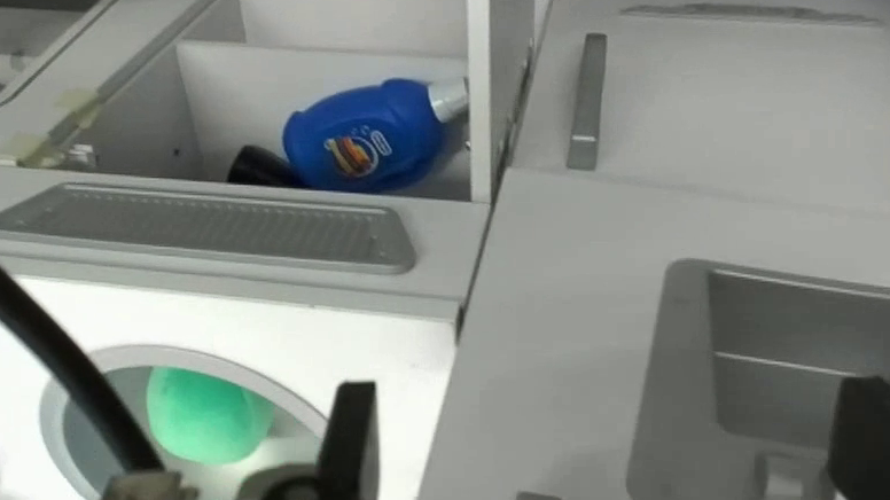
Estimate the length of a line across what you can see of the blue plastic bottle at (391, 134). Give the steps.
Actual size ≈ 10.4 cm
Opposite edges: (289, 160), (449, 120)
Apparent size = √((449 - 289)² + (160 - 120)²) = 165 px
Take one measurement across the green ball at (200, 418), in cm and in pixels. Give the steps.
Actual size ≈ 5.7 cm
Opposite edges: (146, 403), (264, 436)
Apparent size = √((264 - 146)² + (436 - 403)²) = 123 px
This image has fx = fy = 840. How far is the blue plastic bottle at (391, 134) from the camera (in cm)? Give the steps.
Depth = focal length · actual size / apparent size = 840 · 10.4 / 165 = 52.9 cm
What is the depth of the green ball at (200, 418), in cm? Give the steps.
Depth = focal length · actual size / apparent size = 840 · 5.7 / 123 = 38.9 cm
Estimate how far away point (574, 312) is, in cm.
31.7
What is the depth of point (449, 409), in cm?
28.4
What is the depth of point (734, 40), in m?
0.507
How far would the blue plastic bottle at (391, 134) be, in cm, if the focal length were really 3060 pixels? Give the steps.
Depth = focal length · actual size / apparent size = 3060 · 10.4 / 165 = 192.9 cm
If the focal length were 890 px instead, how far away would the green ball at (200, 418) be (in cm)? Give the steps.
Depth = focal length · actual size / apparent size = 890 · 5.7 / 123 = 41.2 cm
